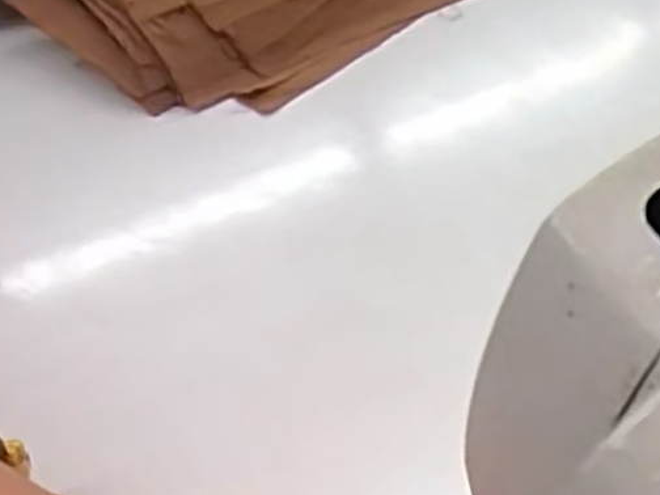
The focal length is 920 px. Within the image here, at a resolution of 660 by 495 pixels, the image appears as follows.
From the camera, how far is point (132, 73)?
19.90 inches

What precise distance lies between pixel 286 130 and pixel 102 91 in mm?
97

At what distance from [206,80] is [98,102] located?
0.188ft

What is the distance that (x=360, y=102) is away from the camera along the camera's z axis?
21.15 inches

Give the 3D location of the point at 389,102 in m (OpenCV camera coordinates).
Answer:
(0.036, -0.084, 0.547)

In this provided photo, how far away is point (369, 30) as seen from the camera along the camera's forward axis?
21.61 inches

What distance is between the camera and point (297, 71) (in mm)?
523

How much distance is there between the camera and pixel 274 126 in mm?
515

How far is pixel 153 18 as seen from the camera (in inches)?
19.82

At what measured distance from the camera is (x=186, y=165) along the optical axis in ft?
1.750

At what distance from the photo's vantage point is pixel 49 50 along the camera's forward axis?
53.1cm

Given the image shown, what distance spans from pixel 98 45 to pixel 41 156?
68 mm

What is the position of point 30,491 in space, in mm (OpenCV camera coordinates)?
(-91, 75, 289)

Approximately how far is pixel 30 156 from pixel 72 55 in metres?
0.059

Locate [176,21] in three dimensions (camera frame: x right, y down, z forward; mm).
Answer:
(-79, -118, 505)

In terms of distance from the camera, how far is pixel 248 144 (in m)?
0.526

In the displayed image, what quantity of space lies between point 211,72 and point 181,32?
2.6 centimetres
